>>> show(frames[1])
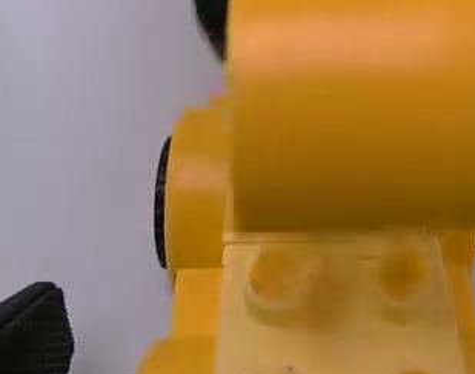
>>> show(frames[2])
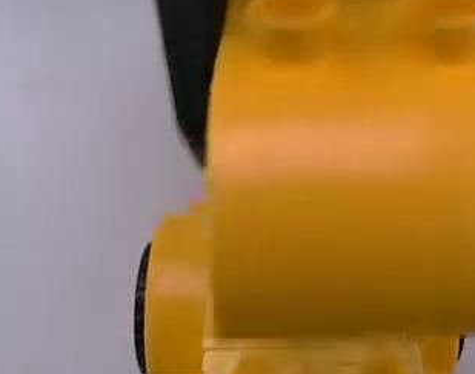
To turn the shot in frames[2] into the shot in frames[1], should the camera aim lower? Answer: yes
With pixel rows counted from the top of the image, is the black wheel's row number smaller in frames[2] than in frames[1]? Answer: no
